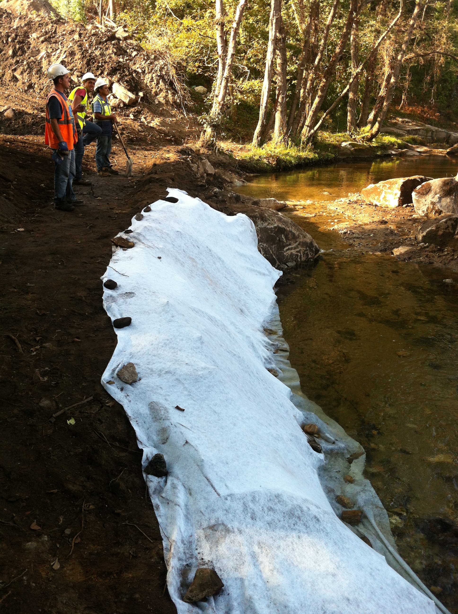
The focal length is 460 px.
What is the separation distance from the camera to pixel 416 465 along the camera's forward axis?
10.4 feet

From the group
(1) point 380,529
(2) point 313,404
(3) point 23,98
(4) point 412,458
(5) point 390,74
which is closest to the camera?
(1) point 380,529

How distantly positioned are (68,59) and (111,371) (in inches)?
675

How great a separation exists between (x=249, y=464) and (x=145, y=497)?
1.75 feet

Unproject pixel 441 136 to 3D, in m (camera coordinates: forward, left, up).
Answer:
(25.03, -11.67, 9.36)

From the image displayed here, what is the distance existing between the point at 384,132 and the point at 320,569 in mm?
25580

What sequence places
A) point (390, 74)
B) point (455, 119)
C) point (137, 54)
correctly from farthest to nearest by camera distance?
point (455, 119) > point (390, 74) > point (137, 54)

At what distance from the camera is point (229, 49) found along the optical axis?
13812 mm

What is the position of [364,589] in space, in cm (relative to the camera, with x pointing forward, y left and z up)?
(192, -57, -119)

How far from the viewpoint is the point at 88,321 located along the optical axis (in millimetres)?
3383

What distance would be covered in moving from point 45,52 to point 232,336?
17.5 meters

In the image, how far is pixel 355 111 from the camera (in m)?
21.7

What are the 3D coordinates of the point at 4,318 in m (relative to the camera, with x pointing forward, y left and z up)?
(3.23, 1.59, -0.08)

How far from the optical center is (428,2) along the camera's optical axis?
2525 centimetres

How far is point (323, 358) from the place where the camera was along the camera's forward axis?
14.7ft

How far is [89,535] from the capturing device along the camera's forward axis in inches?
77.5

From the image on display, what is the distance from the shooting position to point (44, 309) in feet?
11.3

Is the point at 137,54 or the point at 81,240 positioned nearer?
the point at 81,240

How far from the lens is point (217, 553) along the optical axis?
1945 mm

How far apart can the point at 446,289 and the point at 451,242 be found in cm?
166

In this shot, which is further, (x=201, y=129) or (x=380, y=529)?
(x=201, y=129)

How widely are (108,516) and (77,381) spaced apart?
0.93m
